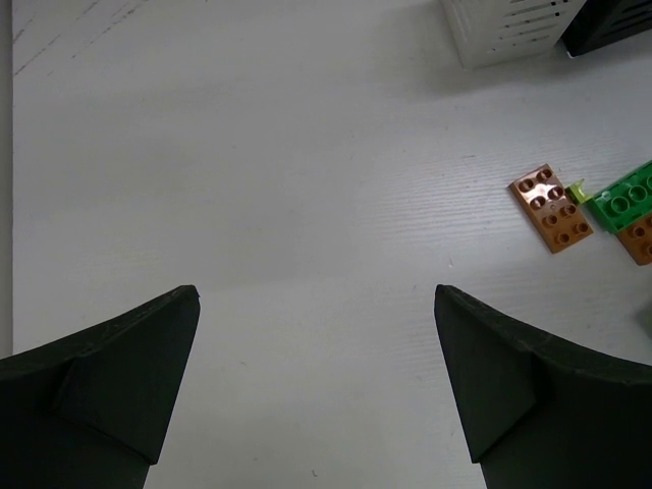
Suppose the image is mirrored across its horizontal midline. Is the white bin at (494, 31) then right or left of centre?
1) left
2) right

2) right

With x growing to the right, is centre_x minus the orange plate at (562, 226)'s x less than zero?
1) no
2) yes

2) yes

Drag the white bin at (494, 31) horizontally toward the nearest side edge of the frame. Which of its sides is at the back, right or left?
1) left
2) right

1) left

